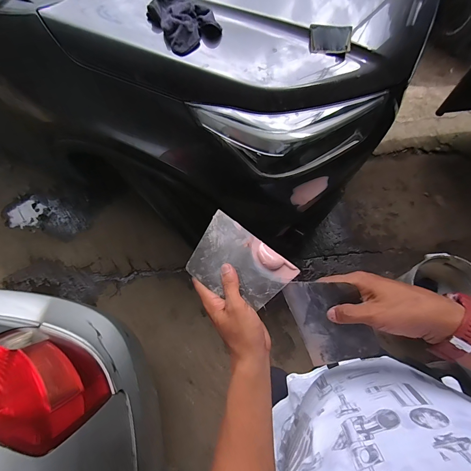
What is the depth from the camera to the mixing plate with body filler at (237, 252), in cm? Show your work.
Edge pixels: (203, 234), (280, 291)
Actual span across the view ≈ 13.5 cm
Apparent span = √((280 − 203)² + (291 − 234)²) = 96 px
Focal length ≈ 290 px
Depth = focal length × actual span / apparent span = 290 × 13.5 / 96 = 40.8 cm
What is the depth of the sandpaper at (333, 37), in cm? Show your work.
Edge pixels: (309, 39), (351, 39)
Actual span across the view ≈ 10.9 cm
Apparent span = 351 − 309 = 42 px
Depth = focal length × actual span / apparent span = 290 × 10.9 / 42 = 75.3 cm
